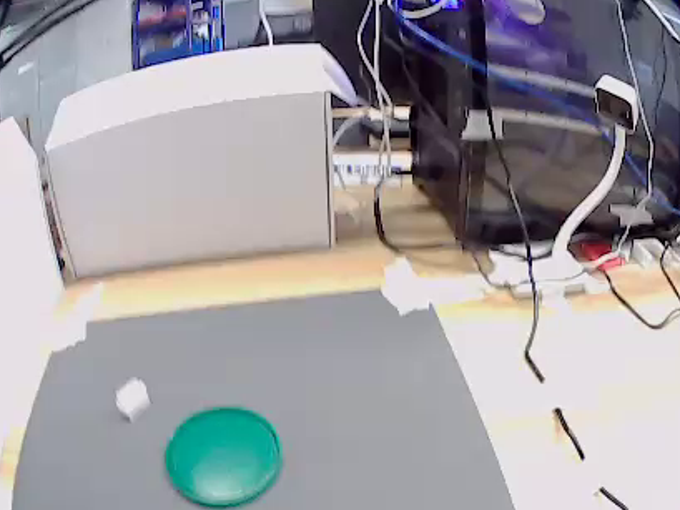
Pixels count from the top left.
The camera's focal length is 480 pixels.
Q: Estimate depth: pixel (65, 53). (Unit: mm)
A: 3225
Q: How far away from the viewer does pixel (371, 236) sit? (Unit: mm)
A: 560
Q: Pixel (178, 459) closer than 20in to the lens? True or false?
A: true
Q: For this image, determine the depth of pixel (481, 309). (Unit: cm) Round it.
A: 43
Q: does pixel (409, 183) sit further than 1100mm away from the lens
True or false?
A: false
